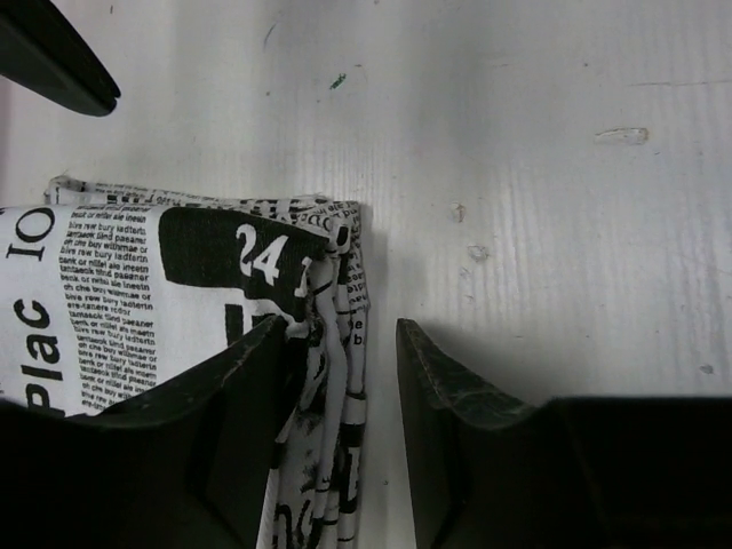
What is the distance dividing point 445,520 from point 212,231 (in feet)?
0.356

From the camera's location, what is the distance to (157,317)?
0.533ft

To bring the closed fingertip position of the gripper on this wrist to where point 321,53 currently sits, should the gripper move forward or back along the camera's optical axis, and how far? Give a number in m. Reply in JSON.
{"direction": "forward", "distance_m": 0.029}

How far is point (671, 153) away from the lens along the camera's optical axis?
0.122m

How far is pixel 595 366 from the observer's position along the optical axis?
128mm

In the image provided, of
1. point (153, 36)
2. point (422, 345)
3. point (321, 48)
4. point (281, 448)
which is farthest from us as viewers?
point (153, 36)

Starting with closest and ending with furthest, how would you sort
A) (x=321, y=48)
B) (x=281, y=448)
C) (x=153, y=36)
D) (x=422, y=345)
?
1. (x=422, y=345)
2. (x=281, y=448)
3. (x=321, y=48)
4. (x=153, y=36)

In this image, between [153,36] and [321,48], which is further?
[153,36]

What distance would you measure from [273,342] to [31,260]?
11.6 centimetres

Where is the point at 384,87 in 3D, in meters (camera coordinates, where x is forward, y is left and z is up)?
(0.165, -0.010, 0.070)

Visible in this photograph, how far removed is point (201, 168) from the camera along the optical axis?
0.675 ft

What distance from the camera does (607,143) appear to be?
130 millimetres

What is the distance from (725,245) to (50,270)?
0.728 ft

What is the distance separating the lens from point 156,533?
0.214ft

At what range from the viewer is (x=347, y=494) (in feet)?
0.503

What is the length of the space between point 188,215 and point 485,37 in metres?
0.116

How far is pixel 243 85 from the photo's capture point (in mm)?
197

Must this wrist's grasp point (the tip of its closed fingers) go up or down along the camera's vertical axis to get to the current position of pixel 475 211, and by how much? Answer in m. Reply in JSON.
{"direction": "up", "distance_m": 0.039}

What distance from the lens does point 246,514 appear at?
0.103 meters

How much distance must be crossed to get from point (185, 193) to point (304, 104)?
72 millimetres

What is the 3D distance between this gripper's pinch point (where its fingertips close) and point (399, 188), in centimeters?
5.4

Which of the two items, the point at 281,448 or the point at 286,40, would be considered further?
the point at 286,40

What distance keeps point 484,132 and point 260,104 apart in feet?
0.323

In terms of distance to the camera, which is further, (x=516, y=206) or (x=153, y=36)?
(x=153, y=36)

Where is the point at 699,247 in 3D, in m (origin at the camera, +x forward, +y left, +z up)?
(0.118, -0.091, 0.008)

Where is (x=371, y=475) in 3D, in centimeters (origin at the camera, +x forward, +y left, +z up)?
(15.8, -0.5, -6.9)

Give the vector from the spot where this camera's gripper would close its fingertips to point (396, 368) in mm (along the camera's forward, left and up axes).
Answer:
(6, -19, -14)
